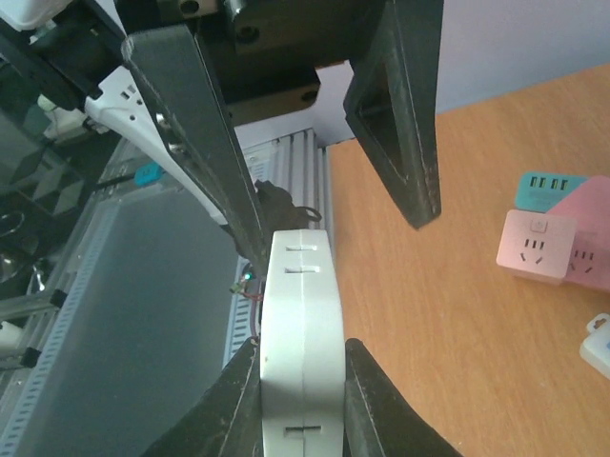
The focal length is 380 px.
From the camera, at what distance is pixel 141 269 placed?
694 millimetres

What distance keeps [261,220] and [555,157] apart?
538 mm

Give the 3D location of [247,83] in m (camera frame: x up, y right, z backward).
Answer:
(0.059, -0.023, -0.156)

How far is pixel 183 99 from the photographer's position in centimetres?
10.5

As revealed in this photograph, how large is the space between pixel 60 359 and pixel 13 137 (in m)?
2.853

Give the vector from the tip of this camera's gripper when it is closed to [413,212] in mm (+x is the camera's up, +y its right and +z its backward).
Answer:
(39, 40, -43)

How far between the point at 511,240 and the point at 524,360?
12.5cm

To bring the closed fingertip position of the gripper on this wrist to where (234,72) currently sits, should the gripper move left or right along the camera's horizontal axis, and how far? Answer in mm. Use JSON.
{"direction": "left", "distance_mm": 28}

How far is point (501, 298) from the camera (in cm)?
42.2

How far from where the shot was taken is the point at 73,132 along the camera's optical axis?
2.884 m

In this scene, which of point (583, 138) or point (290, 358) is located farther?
point (583, 138)

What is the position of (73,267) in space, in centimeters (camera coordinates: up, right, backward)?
(-8.7, -48.0, -78.1)

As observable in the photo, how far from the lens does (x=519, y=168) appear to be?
0.518 metres

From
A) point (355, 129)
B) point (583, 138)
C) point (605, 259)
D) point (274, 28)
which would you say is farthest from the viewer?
point (583, 138)

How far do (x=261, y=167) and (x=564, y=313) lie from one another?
0.541 m

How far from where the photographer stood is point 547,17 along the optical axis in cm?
58.0

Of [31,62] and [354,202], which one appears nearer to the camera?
[31,62]

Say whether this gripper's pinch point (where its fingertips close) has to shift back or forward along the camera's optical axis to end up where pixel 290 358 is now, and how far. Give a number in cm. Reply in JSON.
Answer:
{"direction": "back", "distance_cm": 2.5}

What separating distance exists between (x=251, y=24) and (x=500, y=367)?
1.319 feet

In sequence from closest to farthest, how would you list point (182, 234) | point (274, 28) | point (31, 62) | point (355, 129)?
point (274, 28)
point (355, 129)
point (31, 62)
point (182, 234)

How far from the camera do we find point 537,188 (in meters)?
0.445

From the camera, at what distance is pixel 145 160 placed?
95.0cm

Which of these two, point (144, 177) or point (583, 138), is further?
point (144, 177)

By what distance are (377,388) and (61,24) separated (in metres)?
0.429

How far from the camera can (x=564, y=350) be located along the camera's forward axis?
1.210 feet

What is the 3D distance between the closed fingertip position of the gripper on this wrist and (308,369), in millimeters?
26

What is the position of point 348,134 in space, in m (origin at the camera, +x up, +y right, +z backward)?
(0.181, 0.091, -0.744)
